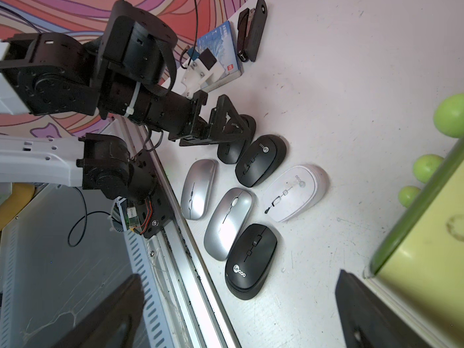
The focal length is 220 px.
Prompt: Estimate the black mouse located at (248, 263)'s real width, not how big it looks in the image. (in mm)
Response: 60

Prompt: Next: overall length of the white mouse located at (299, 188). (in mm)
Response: 107

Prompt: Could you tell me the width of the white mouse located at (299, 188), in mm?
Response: 60

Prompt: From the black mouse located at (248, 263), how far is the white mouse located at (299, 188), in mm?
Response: 123

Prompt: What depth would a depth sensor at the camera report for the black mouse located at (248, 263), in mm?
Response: 312

